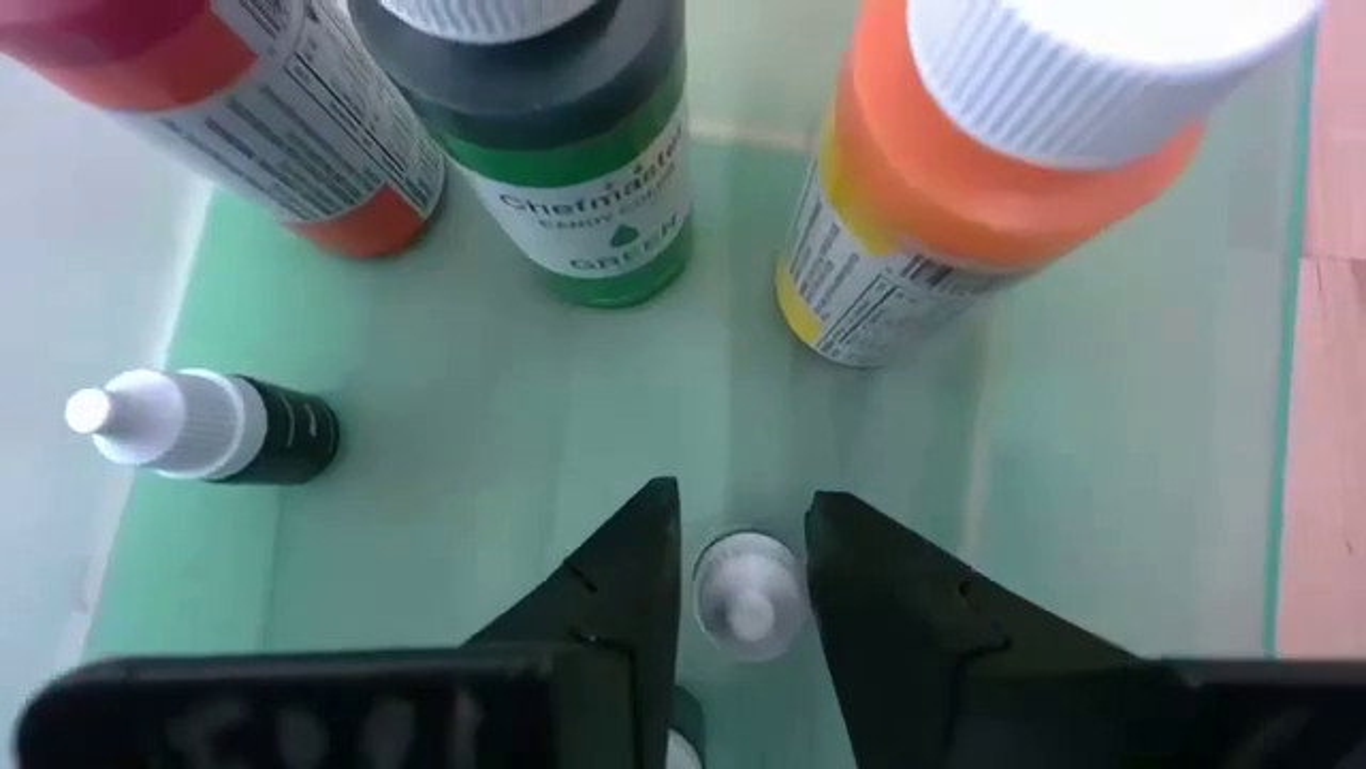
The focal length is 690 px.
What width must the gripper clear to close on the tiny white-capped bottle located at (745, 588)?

1.5cm

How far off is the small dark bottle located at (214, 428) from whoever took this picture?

10.6cm

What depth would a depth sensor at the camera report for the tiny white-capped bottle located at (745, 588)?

9.2cm

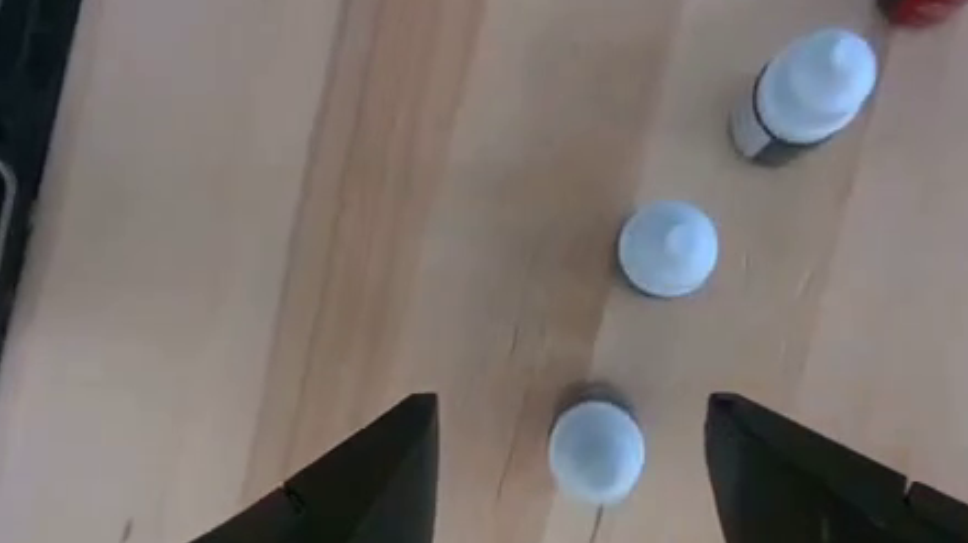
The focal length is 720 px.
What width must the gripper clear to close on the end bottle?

1.7cm

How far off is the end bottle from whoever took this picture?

12.5cm

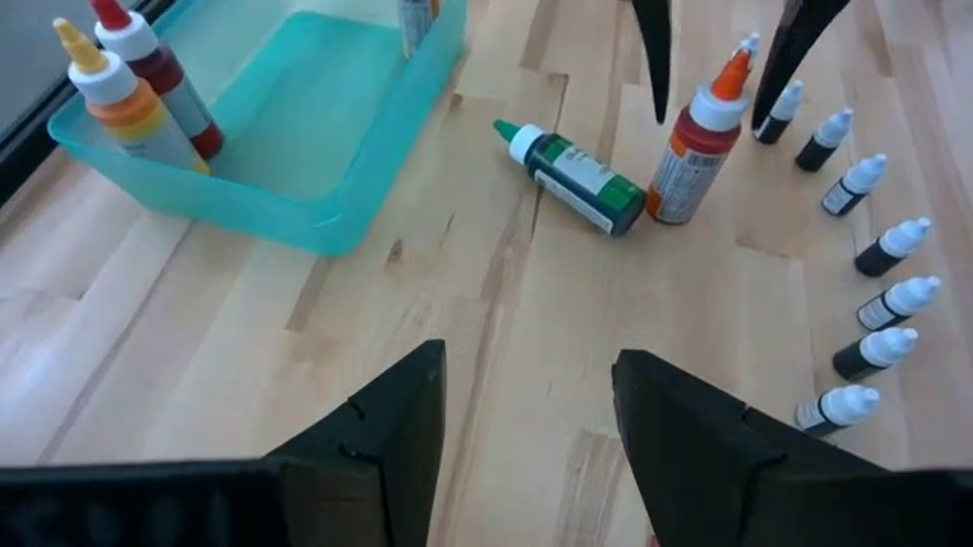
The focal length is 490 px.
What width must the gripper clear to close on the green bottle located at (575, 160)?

3.3cm

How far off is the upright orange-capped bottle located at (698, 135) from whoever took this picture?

26.6cm

